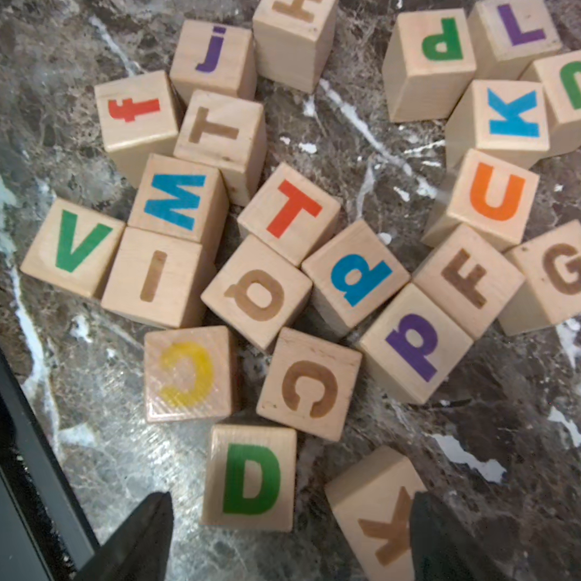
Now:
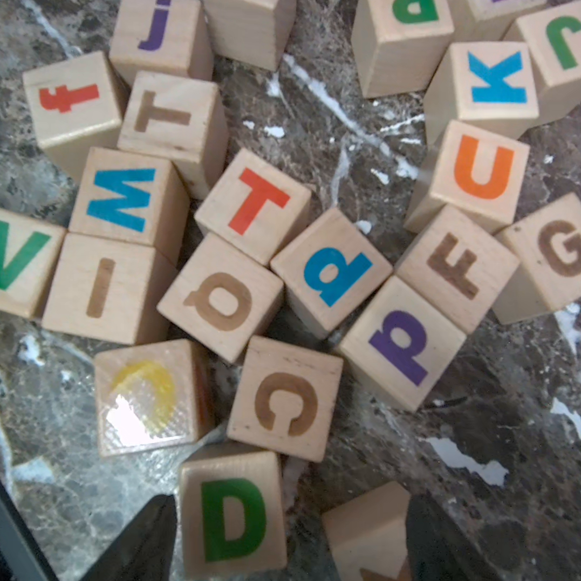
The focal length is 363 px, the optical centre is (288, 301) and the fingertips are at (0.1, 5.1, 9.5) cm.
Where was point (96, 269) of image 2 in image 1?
[150, 259]
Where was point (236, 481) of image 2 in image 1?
[258, 448]
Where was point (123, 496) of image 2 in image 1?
[156, 464]
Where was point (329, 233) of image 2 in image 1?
[355, 242]
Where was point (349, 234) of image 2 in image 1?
[372, 244]
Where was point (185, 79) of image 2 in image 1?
[235, 98]
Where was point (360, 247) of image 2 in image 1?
[381, 256]
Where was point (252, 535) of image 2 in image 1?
[266, 497]
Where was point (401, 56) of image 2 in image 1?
[427, 89]
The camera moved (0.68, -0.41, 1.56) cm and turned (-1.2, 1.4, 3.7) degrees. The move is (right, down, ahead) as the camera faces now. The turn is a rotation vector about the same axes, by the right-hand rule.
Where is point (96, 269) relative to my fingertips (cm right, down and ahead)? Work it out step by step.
Match in image 1: (150, 259)
Lens distortion: small
With the camera's turn undone = (150, 259) rotated by (1.2, -1.4, -3.7) degrees = (137, 260)
Parallax in x = 137 - 96 = 41 px
Pixels from centre = 137 - 288 = -151 px
Depth = (focal length * move right - pixels from centre * move ahead) / parallax = (363 * 0.68 - (-151) * 1.56) / 41 = (246.84 - (-235.56)) / 41 = 482.4 / 41 = 11.8 cm
Right of the camera = (x - centre x) * depth / focal length = (96 - 288) * 11.8 / 363 = -6.2 cm
Down from the camera = (y - centre y) * depth / focal length = (269 - 301) * 11.8 / 363 = -1.0 cm
Offset = (right, down, depth) - fingertips = (-6.2, -1.0, 11.8) - (0.1, 5.1, 9.5) = (-6.3, -6.1, 2.3) cm
Between the fingers? no
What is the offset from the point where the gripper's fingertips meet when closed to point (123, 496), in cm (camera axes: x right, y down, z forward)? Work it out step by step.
Match in image 1: (156, 464)
Lens distortion: small
With the camera's turn undone = (156, 464) rotated by (1.2, -1.4, -3.7) degrees = (158, 465)
Parallax in x = 158 - 123 = 35 px
Pixels from centre = 158 - 288 = -130 px
Depth = (focal length * move right - pixels from centre * move ahead) / parallax = (363 * 0.68 - (-130) * 1.56) / 35 = (246.84 - (-202.8)) / 35 = 449.64 / 35 = 12.8 cm
Right of the camera ~ -5.9 cm
Down from the camera ~ 6.4 cm
Offset = (right, down, depth) - fingertips = (-5.9, 6.4, 12.8) - (0.1, 5.1, 9.5) = (-6.0, 1.3, 3.3) cm
Between the fingers? no
